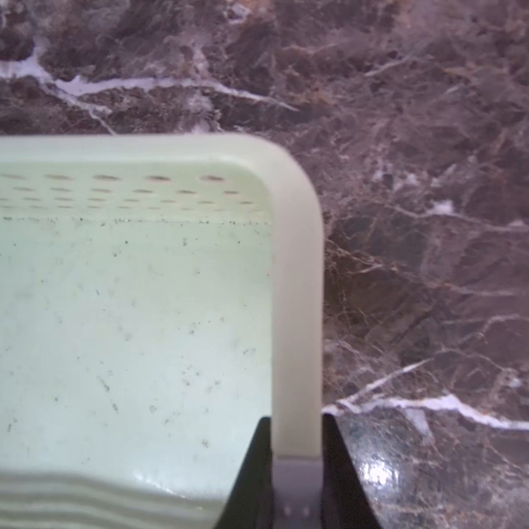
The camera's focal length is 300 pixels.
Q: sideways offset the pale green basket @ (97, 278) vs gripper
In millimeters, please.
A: Left: 104 millimeters
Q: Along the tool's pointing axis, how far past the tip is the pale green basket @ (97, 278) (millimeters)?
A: 75 millimeters
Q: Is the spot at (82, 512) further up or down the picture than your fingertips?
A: Down
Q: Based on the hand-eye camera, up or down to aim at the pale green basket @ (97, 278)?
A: Up
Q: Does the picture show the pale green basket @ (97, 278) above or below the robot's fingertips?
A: Above
